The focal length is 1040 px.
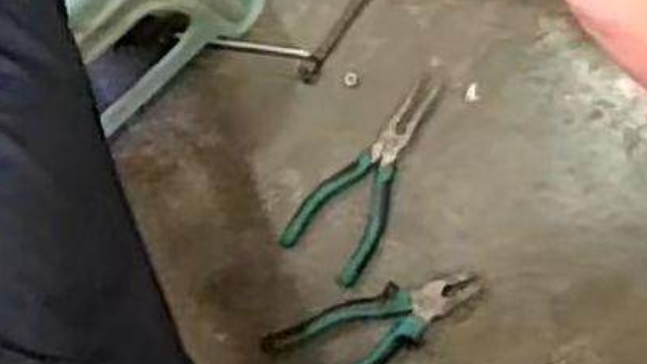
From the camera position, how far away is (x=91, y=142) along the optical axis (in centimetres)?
67.4

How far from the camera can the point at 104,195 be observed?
0.660 m

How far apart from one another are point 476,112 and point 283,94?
0.173 metres

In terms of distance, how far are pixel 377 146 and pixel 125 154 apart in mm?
238

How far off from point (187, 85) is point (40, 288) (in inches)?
15.23

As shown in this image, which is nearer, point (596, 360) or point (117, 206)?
point (117, 206)

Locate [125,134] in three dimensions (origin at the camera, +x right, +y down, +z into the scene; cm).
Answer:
(-18.4, -4.4, 96.1)

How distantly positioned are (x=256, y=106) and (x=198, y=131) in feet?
0.194

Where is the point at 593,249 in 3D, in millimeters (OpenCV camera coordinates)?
(234, 59, 907)

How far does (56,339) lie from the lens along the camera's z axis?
23.52 inches

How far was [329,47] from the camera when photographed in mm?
937

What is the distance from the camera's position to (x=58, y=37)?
2.305ft

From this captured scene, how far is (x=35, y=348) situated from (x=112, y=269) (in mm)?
77

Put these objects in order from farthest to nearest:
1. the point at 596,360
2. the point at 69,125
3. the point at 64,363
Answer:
1. the point at 596,360
2. the point at 69,125
3. the point at 64,363

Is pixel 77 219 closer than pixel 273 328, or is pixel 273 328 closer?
pixel 77 219

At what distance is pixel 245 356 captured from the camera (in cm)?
92.9

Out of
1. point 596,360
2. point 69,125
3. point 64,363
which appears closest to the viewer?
point 64,363

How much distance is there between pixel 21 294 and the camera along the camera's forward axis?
0.598m

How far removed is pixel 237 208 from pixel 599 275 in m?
0.325

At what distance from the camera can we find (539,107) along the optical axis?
0.917 metres

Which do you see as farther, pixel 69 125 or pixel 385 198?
pixel 385 198

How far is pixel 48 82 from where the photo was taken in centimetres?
66.3

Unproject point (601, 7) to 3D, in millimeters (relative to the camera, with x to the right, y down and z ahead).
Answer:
(86, -54, 327)
